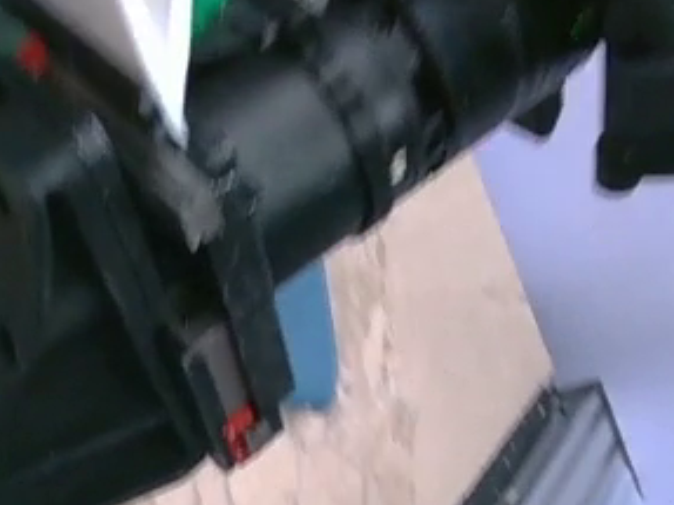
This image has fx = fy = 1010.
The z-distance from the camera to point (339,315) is 51.1 cm.
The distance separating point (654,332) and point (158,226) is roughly 61.5 cm.
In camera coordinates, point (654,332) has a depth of 73.5 cm.
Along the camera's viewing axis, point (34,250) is 16.9 cm out.
